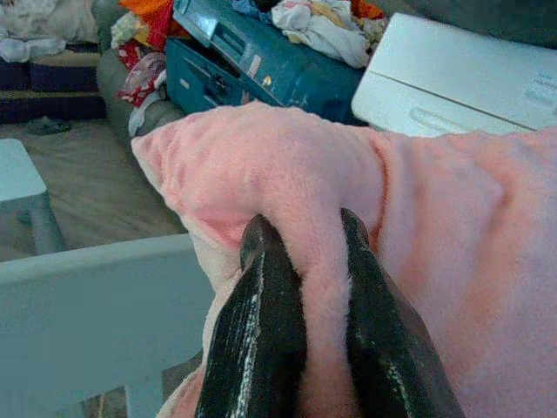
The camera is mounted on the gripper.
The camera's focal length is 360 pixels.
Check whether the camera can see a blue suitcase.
Yes
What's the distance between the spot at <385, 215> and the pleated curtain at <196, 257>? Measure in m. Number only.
Not in this picture
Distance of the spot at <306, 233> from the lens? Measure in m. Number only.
0.070
